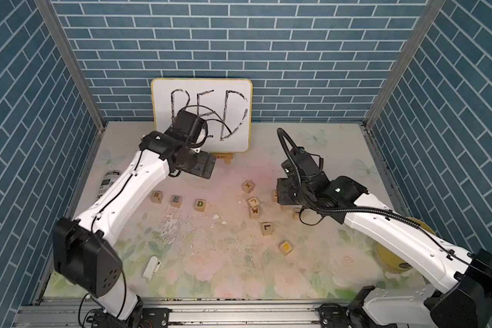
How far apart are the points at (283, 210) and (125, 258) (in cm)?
53.2
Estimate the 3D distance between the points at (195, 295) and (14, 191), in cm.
57.1
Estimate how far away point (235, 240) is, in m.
0.90
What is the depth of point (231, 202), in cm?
98.7
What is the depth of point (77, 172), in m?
1.09
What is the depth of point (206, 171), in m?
0.75
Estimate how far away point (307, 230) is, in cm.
92.6
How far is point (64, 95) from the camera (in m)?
0.99
